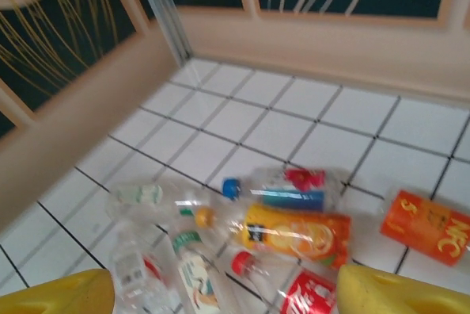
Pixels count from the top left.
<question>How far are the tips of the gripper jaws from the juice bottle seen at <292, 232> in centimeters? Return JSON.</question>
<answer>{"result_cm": 28.8}</answer>
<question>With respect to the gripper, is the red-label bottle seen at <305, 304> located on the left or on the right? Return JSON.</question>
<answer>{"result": "right"}</answer>
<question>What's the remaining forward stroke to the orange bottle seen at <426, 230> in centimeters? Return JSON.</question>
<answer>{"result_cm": 19.4}</answer>
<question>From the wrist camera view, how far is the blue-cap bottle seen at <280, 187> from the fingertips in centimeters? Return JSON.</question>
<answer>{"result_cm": 33.6}</answer>
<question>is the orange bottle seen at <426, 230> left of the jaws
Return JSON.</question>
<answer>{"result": false}</answer>
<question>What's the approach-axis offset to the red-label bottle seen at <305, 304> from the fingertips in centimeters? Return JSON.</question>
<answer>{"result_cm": 14.9}</answer>
